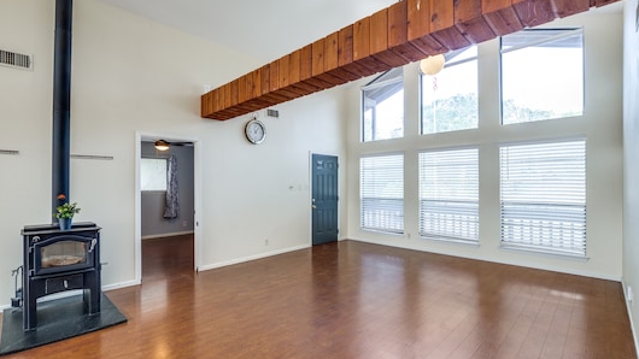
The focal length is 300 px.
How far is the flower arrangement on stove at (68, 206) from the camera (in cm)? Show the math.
Endpoints: (55, 209), (80, 209)
Real span ~ 25.2 cm
Apparent span = 80 - 55 = 25 px
Distance from the camera = focal length * real span / apparent span = 300 * 25.2 / 25 = 302.4 cm
